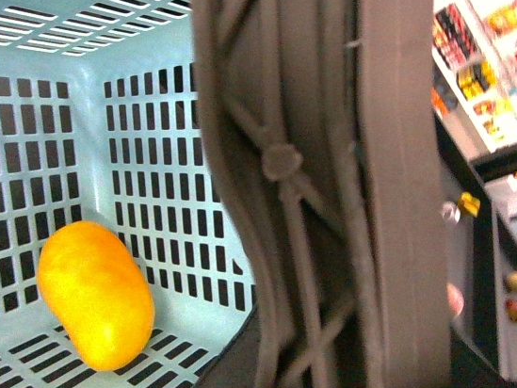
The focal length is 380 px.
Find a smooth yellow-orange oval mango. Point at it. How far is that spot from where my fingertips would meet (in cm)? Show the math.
Where the fingertips would meet: at (330, 244), depth ≈ 10.2 cm
Smooth yellow-orange oval mango: at (94, 286), depth ≈ 25.6 cm
Forward = object depth − fingertip depth = 25.6 − 10.2 = 15.4 cm
Right of the fingertips ≈ -14.6 cm
Down from the fingertips ≈ 5.7 cm
Distance = √(forward² + right² + down²) = √(15.4² + (-14.6)² + 5.7²) = 22.0 cm
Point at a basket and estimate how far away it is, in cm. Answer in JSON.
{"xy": [96, 140], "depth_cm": 31.6}
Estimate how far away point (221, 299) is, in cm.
29.3
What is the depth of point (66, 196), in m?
0.302
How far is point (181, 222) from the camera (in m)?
0.299
